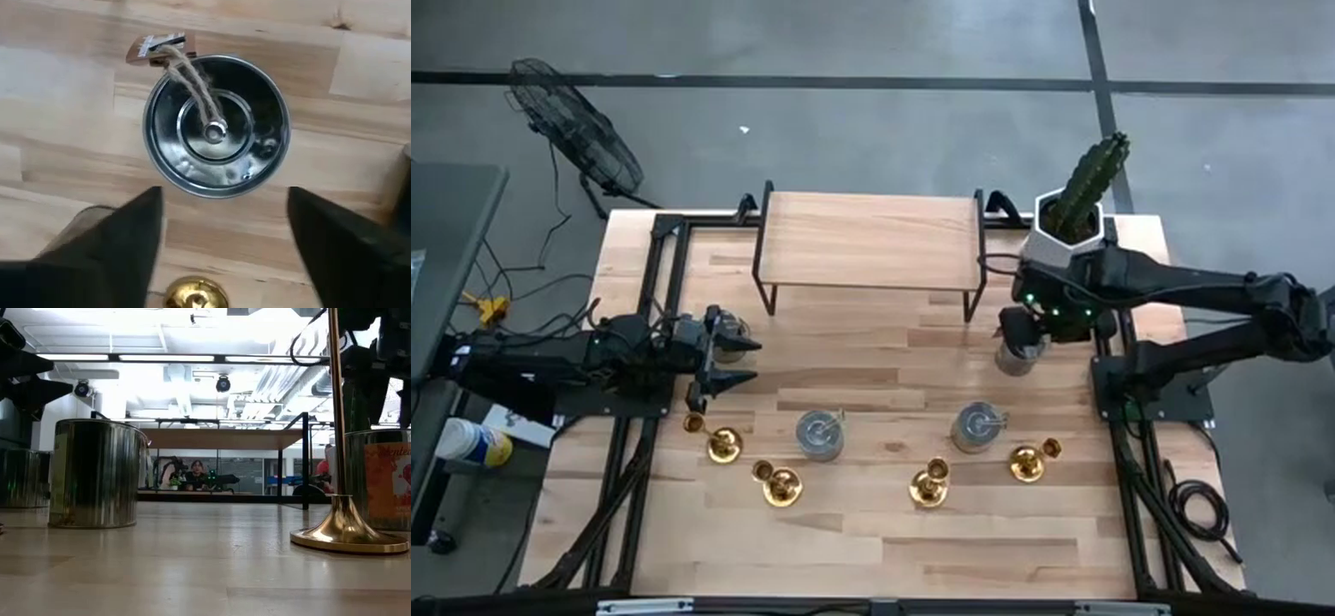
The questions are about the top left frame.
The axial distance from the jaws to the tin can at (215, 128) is 1.7 in.
